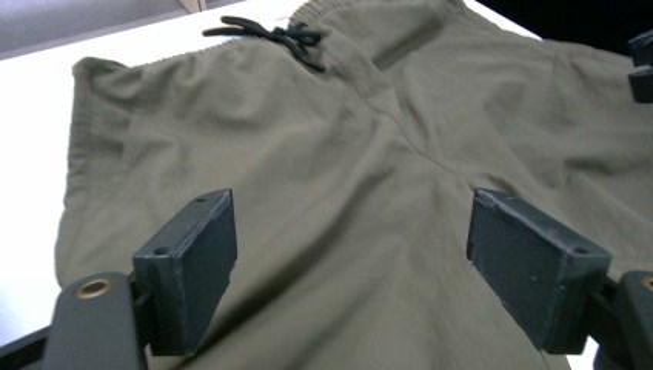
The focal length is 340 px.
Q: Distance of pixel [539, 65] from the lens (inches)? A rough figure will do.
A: 15
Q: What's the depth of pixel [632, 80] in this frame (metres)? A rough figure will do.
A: 0.25
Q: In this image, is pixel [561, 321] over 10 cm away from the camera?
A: No
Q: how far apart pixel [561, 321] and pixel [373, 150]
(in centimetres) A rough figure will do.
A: 20
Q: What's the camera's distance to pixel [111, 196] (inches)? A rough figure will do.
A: 9
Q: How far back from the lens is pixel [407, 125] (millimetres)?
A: 287
